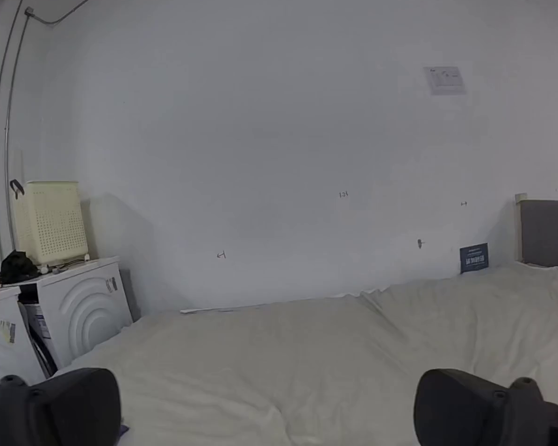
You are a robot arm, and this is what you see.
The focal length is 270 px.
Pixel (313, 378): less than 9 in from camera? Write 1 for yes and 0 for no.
0
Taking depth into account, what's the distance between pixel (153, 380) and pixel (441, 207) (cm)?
137.5 cm
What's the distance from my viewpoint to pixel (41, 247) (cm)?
Around 99.7 cm.
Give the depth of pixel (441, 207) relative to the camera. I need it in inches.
About 45.3 in.
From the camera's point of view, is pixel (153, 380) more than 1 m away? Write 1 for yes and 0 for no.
0
